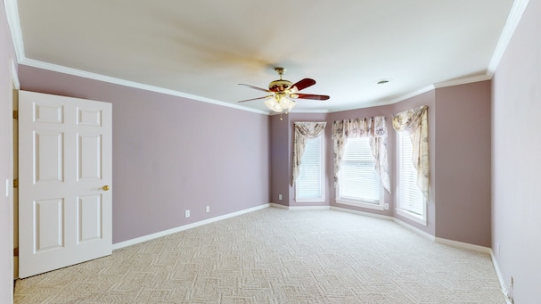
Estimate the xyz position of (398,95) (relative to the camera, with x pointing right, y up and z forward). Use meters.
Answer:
(2.50, 1.09, 4.45)

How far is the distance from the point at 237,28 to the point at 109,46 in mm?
1483

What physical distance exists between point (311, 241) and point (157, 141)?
3.10 m

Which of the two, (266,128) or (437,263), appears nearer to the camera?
(437,263)

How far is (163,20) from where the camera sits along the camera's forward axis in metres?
1.99

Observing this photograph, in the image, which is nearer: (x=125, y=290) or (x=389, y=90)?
(x=125, y=290)

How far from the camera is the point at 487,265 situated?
9.55ft

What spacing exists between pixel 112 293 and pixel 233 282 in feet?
4.03

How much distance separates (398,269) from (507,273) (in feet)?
3.23

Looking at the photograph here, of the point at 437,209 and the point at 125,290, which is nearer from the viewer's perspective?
the point at 125,290

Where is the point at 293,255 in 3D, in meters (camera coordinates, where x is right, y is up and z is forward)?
(0.33, -1.47, 3.24)

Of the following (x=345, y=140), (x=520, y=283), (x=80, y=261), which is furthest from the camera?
(x=345, y=140)

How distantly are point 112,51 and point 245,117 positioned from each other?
320 centimetres

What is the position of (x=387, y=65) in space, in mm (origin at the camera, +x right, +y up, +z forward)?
(1507, 1114, 2960)

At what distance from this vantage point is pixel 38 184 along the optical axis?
2.66 meters

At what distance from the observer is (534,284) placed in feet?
5.16

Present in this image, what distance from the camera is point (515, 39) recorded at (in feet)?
6.58

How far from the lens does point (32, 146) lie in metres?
2.62

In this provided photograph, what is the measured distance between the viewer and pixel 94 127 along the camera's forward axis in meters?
3.06

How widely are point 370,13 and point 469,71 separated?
2311 mm

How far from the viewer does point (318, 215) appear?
527cm

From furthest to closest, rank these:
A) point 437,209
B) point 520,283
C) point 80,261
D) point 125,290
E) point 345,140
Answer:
point 345,140, point 437,209, point 80,261, point 125,290, point 520,283

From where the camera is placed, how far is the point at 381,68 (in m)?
3.05
